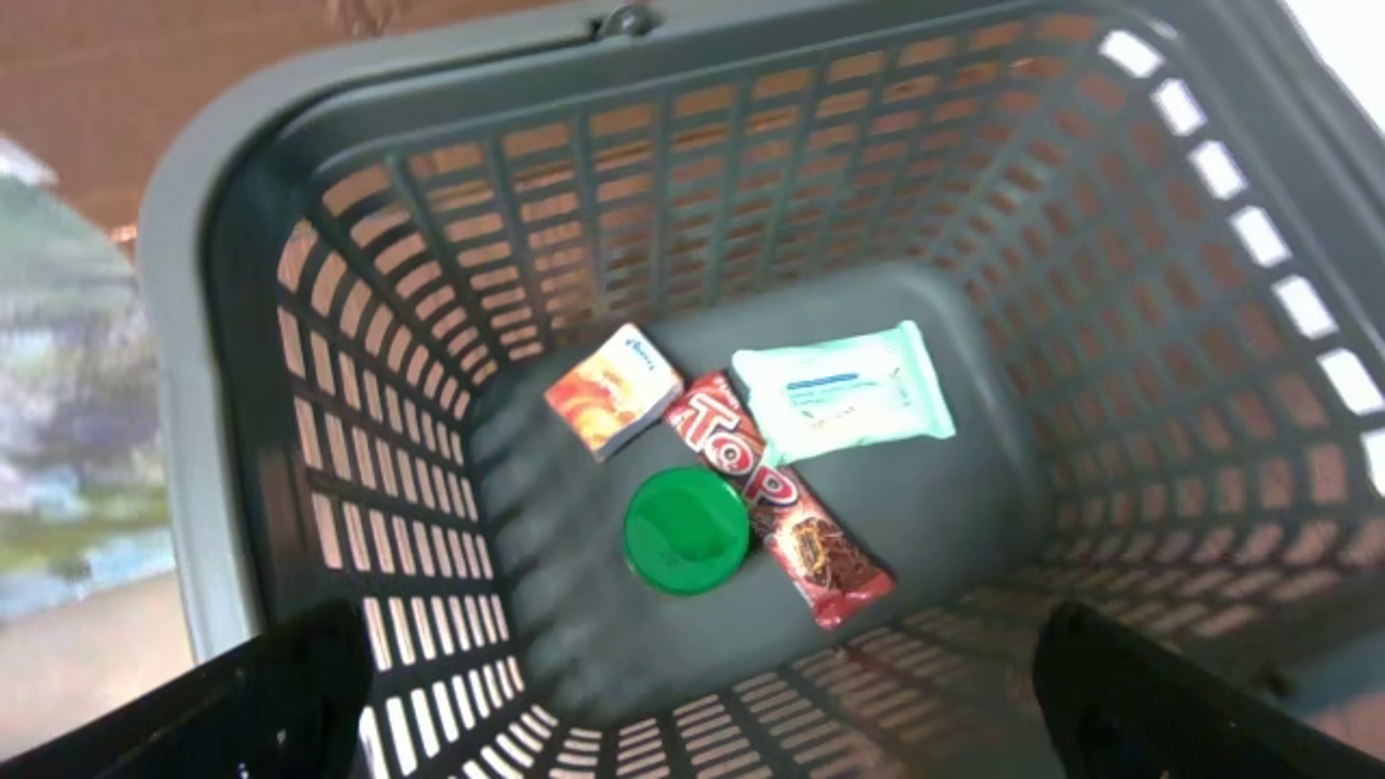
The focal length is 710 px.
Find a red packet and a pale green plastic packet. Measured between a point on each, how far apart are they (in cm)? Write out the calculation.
Red packet: pixel (838, 581), depth ≈ 42.4 cm
Pale green plastic packet: pixel (845, 392), depth ≈ 45.3 cm
Offset in the image plane ≈ 11.4 cm
Depth offset = 45.3 - 42.4 = 2.9 cm
Straight-line distance = √(offset in the image plane² + depth offset²) = √(11.4² + 2.9²) = 11.8 cm
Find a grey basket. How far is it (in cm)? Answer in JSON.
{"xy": [1046, 176], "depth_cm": 39.4}
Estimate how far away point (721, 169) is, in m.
0.34
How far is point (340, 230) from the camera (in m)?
0.27
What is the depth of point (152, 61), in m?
0.51
